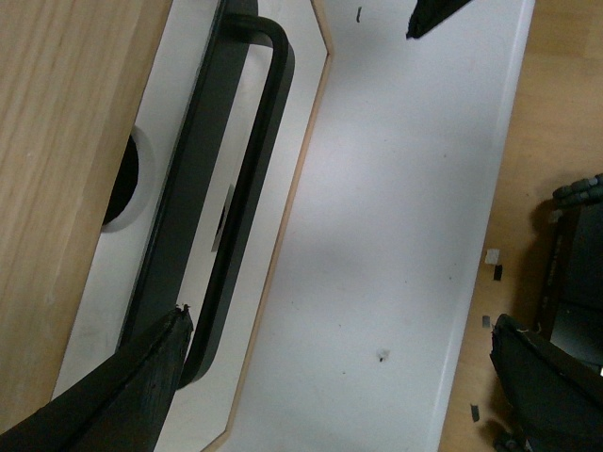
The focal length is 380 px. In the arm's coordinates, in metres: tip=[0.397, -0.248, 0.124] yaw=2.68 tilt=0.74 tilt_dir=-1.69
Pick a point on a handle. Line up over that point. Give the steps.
Handle: at (240, 180)
Where the gripper would land: (385, 300)
Gap right in the picture ~ -0.051 m
Gap up in the picture ~ 0.054 m
Picture right, in the arm's axes = (cos(yaw), sin(yaw)) = (cos(2.68), sin(2.68)) = (-0.895, 0.445)
Picture up, in the arm's axes = (-sin(yaw), cos(yaw)) = (-0.445, -0.895)
Move = gap right * picture right + gap up * picture up = -0.051 * (-0.895, 0.445) + 0.054 * (-0.445, -0.895) = (0.022, -0.071) m
Goal = tip + move = (0.397, -0.248) + (0.022, -0.071) = (0.419, -0.319) m
Distance to move = sqrt(0.022**2 + (-0.071)**2) = 0.074 m
Lined up before moving (within 0.02 m)? 0.074 >= 0.02, so no
